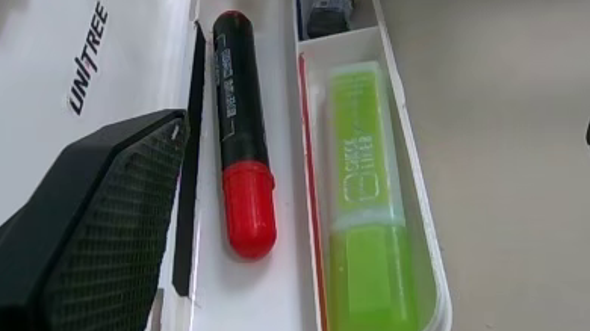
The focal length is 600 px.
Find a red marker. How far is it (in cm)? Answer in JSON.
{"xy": [242, 135], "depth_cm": 22.3}
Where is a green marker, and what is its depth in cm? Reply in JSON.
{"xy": [368, 183], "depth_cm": 20.7}
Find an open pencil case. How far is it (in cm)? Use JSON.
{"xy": [94, 49], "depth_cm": 20.6}
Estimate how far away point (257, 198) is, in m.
0.205
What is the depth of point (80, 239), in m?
0.065
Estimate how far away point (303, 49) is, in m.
0.256
